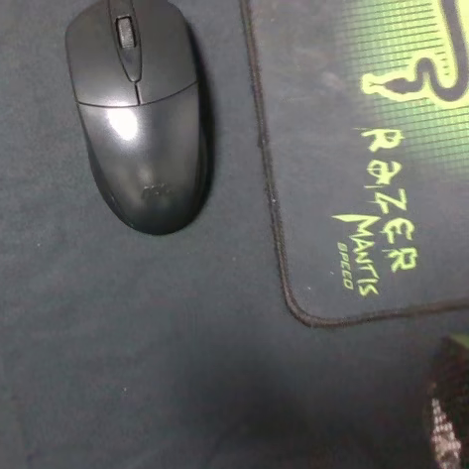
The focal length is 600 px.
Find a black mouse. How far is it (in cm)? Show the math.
Location: (130, 50)
Edge pixels: (82, 124), (200, 107)
Size in the image = √((200 - 82)² + (124 - 107)²) = 119 px
True size ≈ 5.4 cm
Distance = focal length · true size / size in the image = 600 · 5.4 / 119 = 27.2 cm
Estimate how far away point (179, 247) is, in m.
0.304
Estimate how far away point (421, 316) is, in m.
0.304
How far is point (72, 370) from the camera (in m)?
0.304
